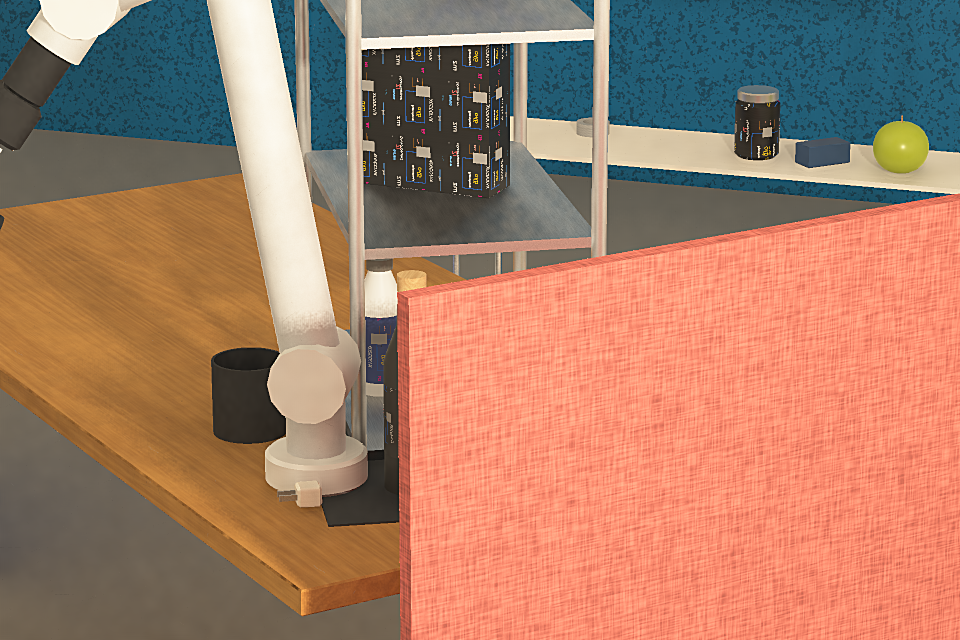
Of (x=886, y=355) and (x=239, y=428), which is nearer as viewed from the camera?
(x=886, y=355)

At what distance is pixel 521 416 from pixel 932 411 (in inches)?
18.73

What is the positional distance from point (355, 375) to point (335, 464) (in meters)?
0.099

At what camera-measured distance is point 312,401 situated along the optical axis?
116.14 inches

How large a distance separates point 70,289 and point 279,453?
29.94 inches

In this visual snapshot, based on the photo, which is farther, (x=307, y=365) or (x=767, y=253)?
(x=307, y=365)

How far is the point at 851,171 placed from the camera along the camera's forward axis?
14.200 feet

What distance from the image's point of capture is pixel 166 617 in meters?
4.311

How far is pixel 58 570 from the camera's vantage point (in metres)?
4.482

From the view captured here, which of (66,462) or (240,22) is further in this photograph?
(66,462)

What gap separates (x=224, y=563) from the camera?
14.792ft

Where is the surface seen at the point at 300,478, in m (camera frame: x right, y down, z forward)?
(-0.185, 0.163, 2.968)

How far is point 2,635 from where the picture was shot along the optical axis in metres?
4.249

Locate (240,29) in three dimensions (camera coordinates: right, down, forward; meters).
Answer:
(-0.237, -0.288, 2.854)

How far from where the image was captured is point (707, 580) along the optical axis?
2703 millimetres

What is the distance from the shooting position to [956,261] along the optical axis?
2.758 meters

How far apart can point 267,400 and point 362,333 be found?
0.164 metres

